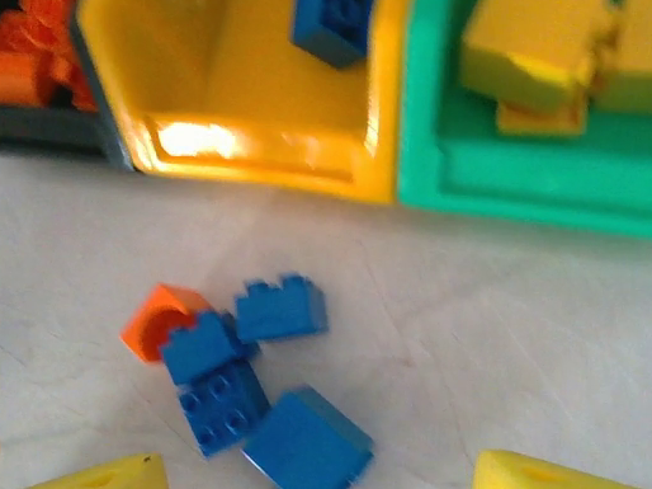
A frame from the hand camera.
Question: Could you work out how the green bin located at [570, 174] must move to reach the blue brick located at [335, 15], in terms of the camera's left/right, up/down and forward/back? Answer in inches.
Answer: left: 3.0 inches, up: 3.0 inches, forward: 1.6 inches

Question: Direction check: does moving the yellow bin located at [240, 98] to the green bin located at [570, 174] mean going left or right in the image?
Answer: right

Question: Quick one: is the yellow bin located at [240, 98] farther from the lens than the green bin located at [570, 174], or closer?
Answer: farther

Question: Which direction on screen, down or up, brings the yellow bin located at [240, 98] to the blue brick located at [335, 15]?
Answer: up

